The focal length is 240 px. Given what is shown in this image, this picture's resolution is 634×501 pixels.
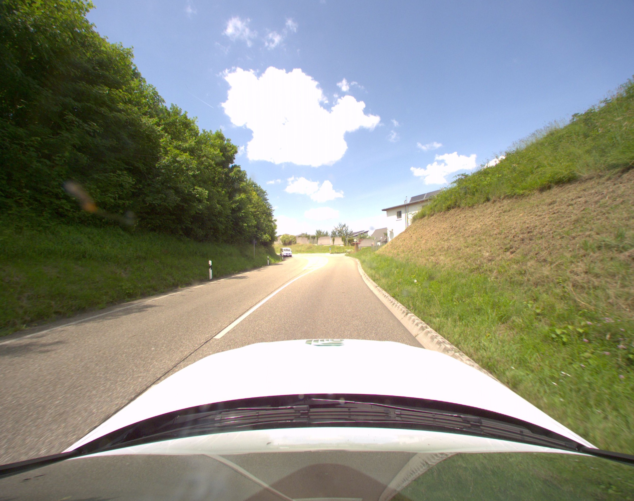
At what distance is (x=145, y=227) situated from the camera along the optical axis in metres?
14.3

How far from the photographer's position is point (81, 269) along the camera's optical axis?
750cm

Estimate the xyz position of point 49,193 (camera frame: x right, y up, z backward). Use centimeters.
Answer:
(-1072, 215, -936)

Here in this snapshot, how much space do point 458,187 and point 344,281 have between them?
8840 mm

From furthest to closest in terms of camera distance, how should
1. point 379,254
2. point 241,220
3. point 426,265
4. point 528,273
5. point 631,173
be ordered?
point 241,220 → point 379,254 → point 426,265 → point 631,173 → point 528,273

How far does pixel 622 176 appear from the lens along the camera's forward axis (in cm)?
537

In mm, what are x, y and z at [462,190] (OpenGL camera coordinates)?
(8291, 3363, -13924)

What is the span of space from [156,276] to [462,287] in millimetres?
11505

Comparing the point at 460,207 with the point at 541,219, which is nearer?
the point at 541,219

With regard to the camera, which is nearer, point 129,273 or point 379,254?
point 129,273

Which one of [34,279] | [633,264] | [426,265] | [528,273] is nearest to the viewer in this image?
[633,264]

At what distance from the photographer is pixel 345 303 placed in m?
6.74

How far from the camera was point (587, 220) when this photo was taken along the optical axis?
4927mm

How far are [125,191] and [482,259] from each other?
46.8 feet

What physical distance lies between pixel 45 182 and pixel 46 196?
0.52 meters

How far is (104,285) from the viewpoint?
7644 millimetres

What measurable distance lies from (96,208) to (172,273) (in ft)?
12.8

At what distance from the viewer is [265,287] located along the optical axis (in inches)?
387

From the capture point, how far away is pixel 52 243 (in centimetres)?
732

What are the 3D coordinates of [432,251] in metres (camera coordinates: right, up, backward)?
(4.96, -0.11, -10.59)

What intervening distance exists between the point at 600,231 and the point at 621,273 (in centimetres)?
149

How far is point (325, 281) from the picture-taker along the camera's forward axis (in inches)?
461

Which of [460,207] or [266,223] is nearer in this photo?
[460,207]
